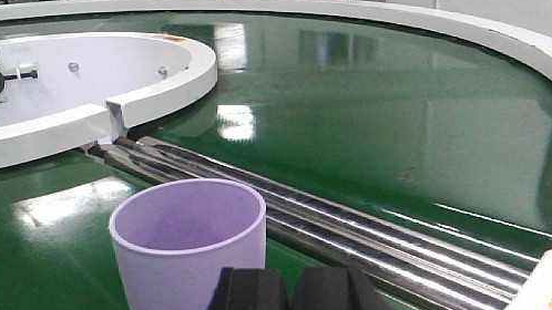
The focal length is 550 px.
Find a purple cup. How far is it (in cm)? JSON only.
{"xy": [181, 279], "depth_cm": 24.4}
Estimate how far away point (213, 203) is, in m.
0.306
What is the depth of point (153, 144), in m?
0.634
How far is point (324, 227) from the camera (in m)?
0.450
